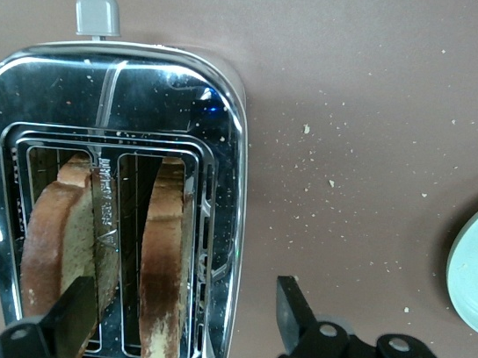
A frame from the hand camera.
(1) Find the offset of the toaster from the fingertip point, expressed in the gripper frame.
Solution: 3.0 cm to the left, 8.8 cm up, 1.5 cm forward.
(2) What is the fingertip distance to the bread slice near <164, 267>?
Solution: 1.9 cm.
